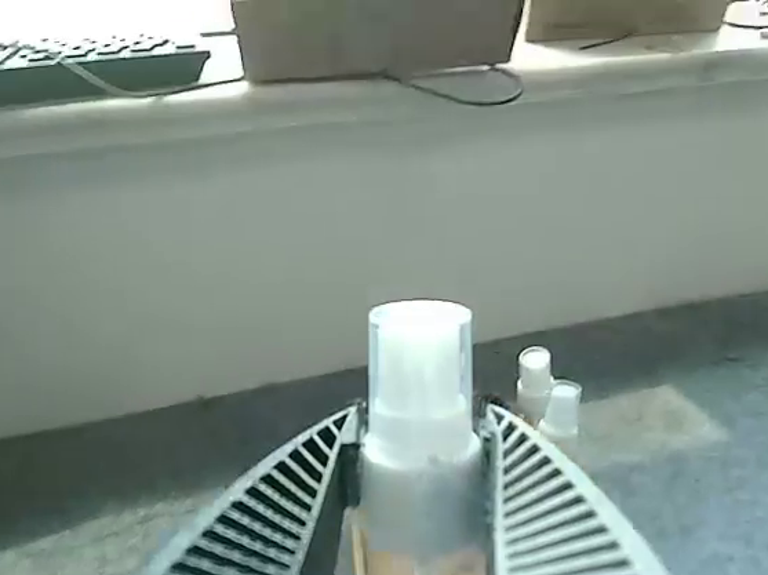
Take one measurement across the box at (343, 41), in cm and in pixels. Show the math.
Actual size: about 18.8 cm
Endpoints: (239, 41), (512, 41)
Size in the image = 512 - 239 = 273 px
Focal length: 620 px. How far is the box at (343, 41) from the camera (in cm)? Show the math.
Distance = focal length * actual size / size in the image = 620 * 18.8 / 273 = 42.7 cm
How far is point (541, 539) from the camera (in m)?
0.09
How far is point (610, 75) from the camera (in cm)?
50.0
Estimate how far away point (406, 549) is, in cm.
12.4
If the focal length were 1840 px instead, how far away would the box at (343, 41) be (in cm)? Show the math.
Distance = focal length * actual size / size in the image = 1840 * 18.8 / 273 = 126.7 cm
